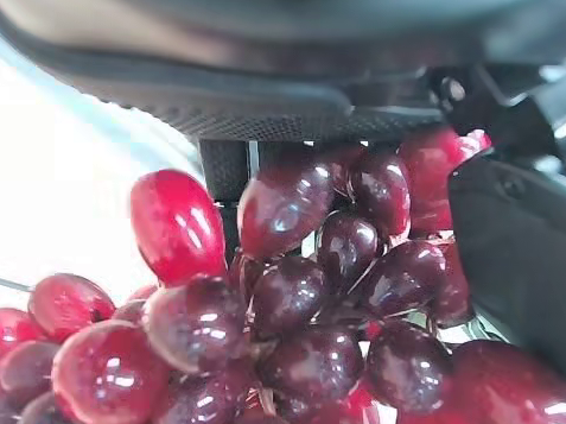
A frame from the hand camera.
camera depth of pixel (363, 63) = 4.3 centimeters.
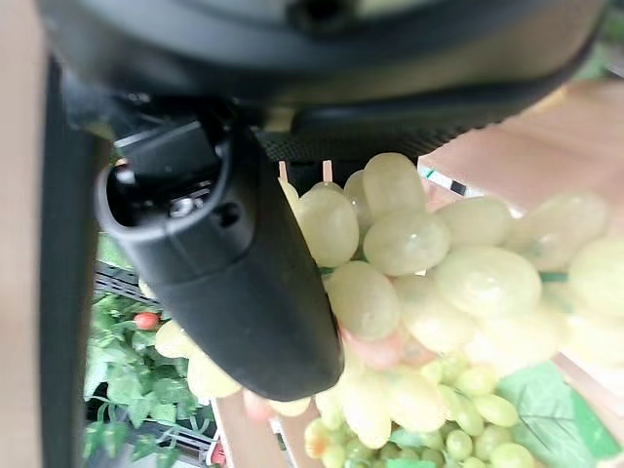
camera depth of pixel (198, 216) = 5.0 centimeters.
